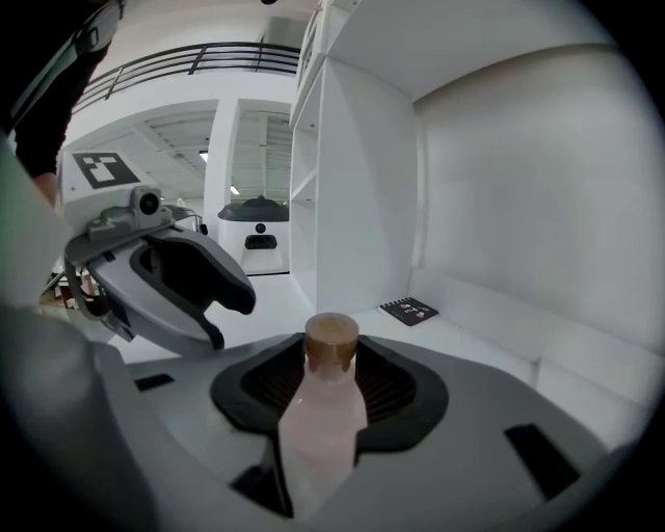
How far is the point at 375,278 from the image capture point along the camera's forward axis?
299 millimetres

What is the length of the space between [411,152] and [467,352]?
395mm

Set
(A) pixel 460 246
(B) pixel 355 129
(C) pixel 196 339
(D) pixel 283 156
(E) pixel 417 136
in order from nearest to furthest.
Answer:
(C) pixel 196 339, (B) pixel 355 129, (A) pixel 460 246, (E) pixel 417 136, (D) pixel 283 156

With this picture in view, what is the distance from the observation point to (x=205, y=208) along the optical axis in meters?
1.210

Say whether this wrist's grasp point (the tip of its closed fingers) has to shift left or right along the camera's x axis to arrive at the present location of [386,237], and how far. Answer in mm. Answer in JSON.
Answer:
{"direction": "right", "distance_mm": 109}

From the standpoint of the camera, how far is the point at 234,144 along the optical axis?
1.311 meters

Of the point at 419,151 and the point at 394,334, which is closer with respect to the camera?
the point at 394,334

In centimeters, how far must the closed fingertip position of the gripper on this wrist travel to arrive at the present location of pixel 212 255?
11.6

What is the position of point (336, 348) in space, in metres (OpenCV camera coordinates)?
(0.002, 0.045, 0.078)

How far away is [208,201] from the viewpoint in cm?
120.8

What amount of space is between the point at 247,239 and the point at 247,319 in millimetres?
632

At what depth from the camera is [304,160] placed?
0.439 meters

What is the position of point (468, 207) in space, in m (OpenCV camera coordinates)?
(0.263, -0.111, 0.238)

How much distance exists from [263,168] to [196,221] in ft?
10.195

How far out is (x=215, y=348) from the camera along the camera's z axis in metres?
0.068

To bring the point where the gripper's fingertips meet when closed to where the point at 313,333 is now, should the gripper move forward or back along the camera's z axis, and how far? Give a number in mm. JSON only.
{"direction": "back", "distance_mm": 23}

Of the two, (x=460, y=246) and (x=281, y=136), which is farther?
(x=281, y=136)

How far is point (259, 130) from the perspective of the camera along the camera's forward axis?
190.4 centimetres

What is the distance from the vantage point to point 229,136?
1.133 meters

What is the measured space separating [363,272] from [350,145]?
222mm

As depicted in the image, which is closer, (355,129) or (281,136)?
(355,129)

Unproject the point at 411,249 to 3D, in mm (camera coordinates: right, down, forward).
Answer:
(177, -33, 327)

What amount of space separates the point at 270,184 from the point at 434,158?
168.50 inches

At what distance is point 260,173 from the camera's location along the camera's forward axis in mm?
3326

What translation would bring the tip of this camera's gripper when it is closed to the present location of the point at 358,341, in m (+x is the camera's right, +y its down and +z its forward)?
(0.023, -0.008, -0.020)

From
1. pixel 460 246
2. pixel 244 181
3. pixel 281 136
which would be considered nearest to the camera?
pixel 460 246

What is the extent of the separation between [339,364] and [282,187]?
14.550 ft
